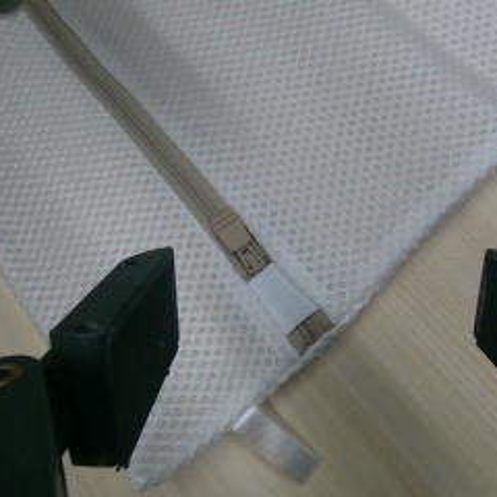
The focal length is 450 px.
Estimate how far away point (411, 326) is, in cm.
16.3
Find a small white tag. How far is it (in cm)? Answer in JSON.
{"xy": [276, 446], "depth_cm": 15.7}
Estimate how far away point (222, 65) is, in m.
0.195
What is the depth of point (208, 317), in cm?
16.9
